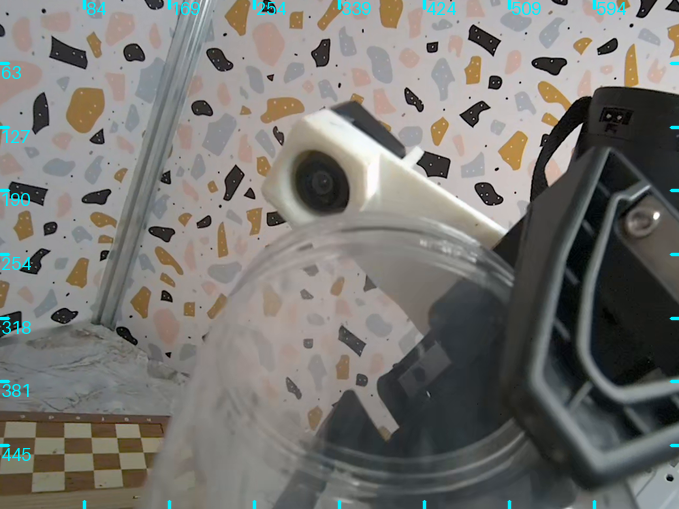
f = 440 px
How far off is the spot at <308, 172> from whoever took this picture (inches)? 6.1
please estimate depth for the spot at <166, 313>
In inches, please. 33.2
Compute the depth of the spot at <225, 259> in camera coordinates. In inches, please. 31.7
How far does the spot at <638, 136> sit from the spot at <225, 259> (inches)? 28.2
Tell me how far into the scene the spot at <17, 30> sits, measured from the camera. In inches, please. 23.0
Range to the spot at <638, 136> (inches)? 6.5
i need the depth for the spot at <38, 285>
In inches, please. 28.8
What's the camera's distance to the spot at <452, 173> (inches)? 27.1
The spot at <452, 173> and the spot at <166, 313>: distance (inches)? 22.0
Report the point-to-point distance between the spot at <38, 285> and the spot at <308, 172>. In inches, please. 28.8
